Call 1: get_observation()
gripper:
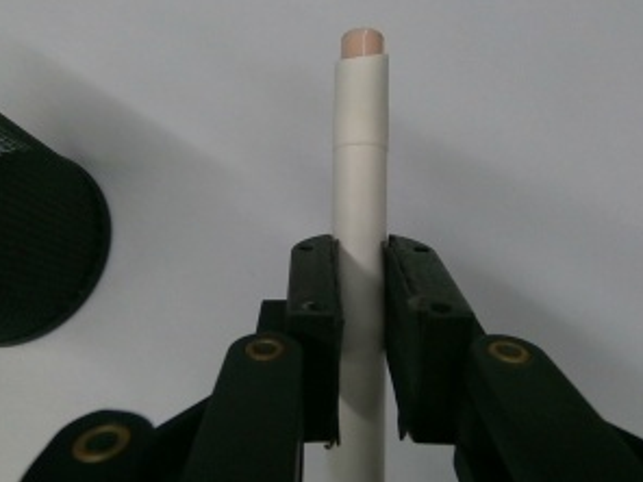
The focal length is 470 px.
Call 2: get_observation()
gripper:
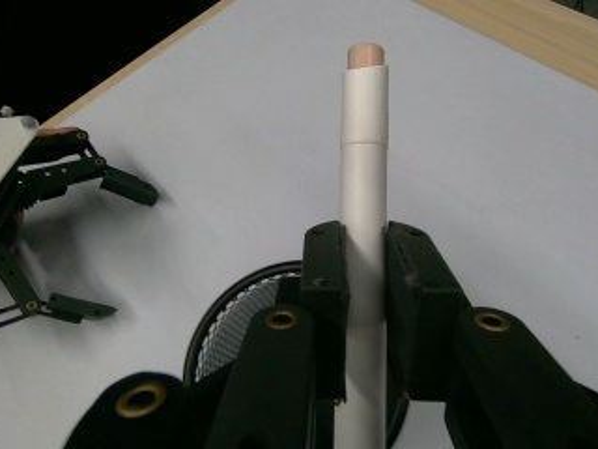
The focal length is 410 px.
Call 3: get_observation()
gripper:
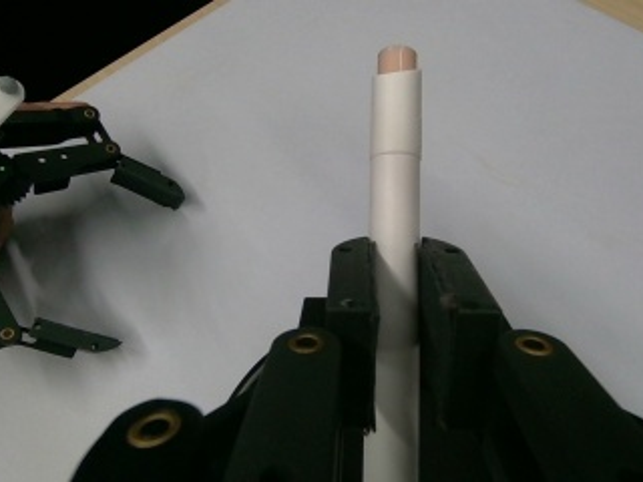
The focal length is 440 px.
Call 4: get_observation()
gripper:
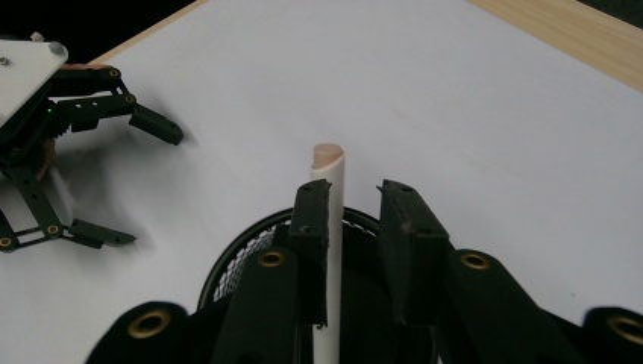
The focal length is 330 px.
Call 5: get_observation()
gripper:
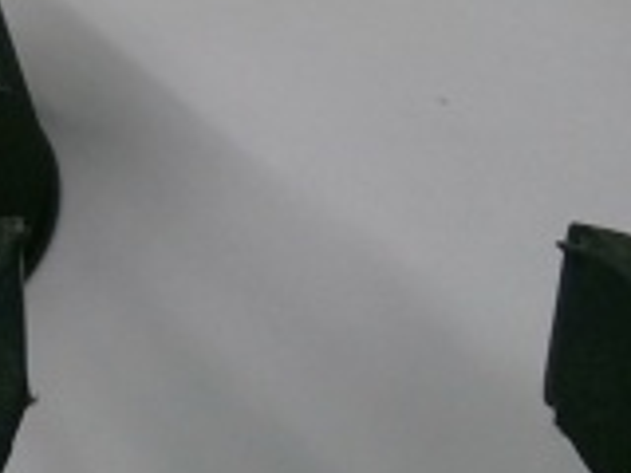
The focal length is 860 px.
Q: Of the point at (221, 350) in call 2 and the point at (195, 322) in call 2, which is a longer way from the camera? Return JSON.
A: {"estimate": "point at (195, 322) in call 2"}
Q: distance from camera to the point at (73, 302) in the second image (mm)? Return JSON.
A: {"estimate_mm": 270}
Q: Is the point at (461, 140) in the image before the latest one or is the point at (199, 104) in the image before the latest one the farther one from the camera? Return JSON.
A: {"estimate": "point at (199, 104) in the image before the latest one"}
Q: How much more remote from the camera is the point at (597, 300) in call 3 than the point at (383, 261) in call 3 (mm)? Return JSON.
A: {"estimate_mm": 104}
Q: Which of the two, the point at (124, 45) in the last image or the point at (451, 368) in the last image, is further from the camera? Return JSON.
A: {"estimate": "point at (124, 45) in the last image"}
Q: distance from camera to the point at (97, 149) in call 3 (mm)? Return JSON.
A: {"estimate_mm": 251}
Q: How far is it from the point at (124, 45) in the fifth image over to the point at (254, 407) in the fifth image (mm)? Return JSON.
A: {"estimate_mm": 113}
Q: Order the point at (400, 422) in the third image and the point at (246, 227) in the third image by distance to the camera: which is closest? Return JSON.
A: {"estimate": "point at (400, 422) in the third image"}
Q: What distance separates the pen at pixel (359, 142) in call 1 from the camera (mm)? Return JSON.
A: {"estimate_mm": 94}
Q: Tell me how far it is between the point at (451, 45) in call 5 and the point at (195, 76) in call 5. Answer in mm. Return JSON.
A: {"estimate_mm": 74}
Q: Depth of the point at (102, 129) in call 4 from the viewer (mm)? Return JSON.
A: {"estimate_mm": 301}
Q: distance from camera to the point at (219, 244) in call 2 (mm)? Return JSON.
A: {"estimate_mm": 302}
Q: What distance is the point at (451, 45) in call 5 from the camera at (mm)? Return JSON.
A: {"estimate_mm": 252}
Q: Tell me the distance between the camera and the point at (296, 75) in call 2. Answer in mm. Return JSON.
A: {"estimate_mm": 364}
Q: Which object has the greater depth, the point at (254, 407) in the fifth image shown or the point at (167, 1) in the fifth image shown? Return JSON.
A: {"estimate": "point at (167, 1) in the fifth image shown"}
